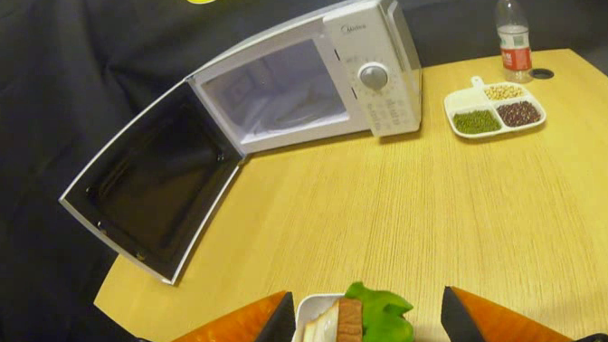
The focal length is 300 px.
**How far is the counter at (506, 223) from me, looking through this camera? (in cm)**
Depth: 25.0 cm.

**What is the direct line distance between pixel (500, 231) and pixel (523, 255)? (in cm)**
Roughly 4.3 cm.

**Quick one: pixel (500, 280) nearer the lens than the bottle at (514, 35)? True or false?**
True.

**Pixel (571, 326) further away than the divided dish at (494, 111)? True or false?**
False.

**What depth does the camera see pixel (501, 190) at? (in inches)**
Around 11.2 in.

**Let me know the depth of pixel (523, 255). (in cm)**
21.2 cm from the camera.

